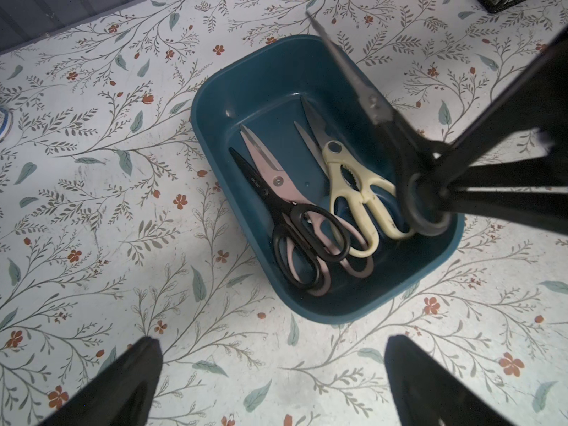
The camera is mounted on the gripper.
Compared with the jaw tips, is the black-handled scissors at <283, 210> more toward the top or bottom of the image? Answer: Top.
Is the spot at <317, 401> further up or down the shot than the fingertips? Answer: Down.
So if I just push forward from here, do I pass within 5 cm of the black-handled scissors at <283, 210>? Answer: Yes.
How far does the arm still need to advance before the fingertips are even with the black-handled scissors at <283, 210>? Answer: 15.4 cm forward.
